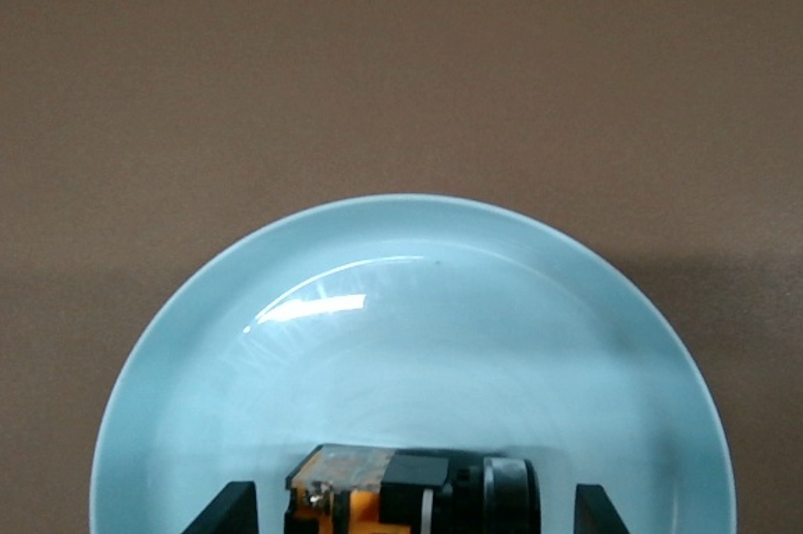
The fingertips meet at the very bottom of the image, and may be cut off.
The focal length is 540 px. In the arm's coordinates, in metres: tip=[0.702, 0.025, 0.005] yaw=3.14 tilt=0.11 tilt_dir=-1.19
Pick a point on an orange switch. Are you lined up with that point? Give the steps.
Orange switch: pixel (411, 522)
Spot straight below the gripper: (415, 514)
Offset right in the picture ≈ 0.002 m
Offset up in the picture ≈ 0.008 m
Picture right, in the arm's axes = (cos(yaw), sin(yaw)) = (cos(3.14), sin(3.14)) = (-1.000, 0.002)
Picture up, in the arm's axes = (-sin(yaw), cos(yaw)) = (-0.002, -1.000)
Move = offset right * picture right + offset up * picture up = 0.002 * (-1.000, 0.002) + 0.008 * (-0.002, -1.000) = (-0.002, -0.008) m
New position = tip + move = (0.702, 0.025) + (-0.002, -0.008) = (0.700, 0.017) m
Distance to move = sqrt((-0.002)^2 + (-0.008)^2) = 0.008 m
Lined up (within 0.02 m)? 0.008 < 0.02, so yes
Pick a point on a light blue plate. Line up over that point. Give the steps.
Light blue plate: pixel (416, 320)
Spot straight below the gripper: (415, 514)
Offset right in the picture ≈ 0.001 m
Offset up in the picture ≈ 0.059 m
Picture right, in the arm's axes = (cos(yaw), sin(yaw)) = (cos(3.14), sin(3.14)) = (-1.000, 0.002)
Picture up, in the arm's axes = (-sin(yaw), cos(yaw)) = (-0.002, -1.000)
Move = offset right * picture right + offset up * picture up = 0.001 * (-1.000, 0.002) + 0.059 * (-0.002, -1.000) = (-0.001, -0.059) m
New position = tip + move = (0.702, 0.025) + (-0.001, -0.059) = (0.701, -0.034) m
Distance to move = sqrt((-0.001)^2 + (-0.059)^2) = 0.059 m
Already lined up (within 0.02 m)? 0.059 >= 0.02, so no
